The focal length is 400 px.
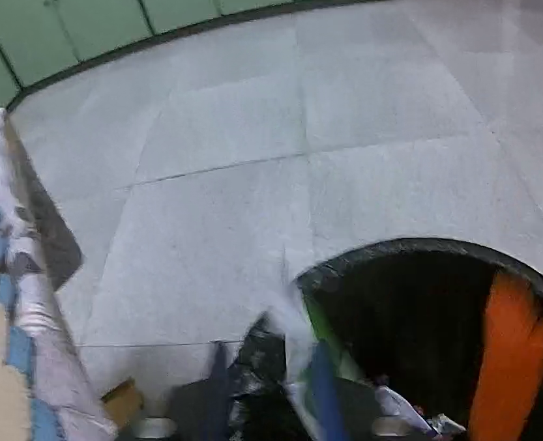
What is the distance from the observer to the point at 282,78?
127.2 cm

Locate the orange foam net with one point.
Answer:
[512, 353]

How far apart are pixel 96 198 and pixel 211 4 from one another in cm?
121.1

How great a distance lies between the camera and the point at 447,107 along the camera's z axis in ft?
3.261

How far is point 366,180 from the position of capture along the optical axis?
0.863 metres

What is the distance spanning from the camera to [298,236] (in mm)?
796

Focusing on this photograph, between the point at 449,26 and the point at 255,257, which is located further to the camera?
the point at 449,26

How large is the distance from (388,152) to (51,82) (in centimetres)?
200.8

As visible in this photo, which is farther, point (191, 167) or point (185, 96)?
point (185, 96)

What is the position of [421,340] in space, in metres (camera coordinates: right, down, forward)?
(0.171, 0.134, 0.415)

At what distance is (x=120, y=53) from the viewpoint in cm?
189.8

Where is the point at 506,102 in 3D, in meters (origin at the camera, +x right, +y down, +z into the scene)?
(0.666, -0.348, 0.963)

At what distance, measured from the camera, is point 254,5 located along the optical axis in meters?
1.734

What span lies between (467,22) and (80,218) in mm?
1631

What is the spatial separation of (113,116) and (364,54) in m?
0.944

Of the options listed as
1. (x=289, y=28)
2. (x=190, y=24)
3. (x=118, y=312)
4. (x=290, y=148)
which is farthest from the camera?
(x=190, y=24)

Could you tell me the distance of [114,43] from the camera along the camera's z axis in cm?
185.7

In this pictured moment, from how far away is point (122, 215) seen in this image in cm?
97.6
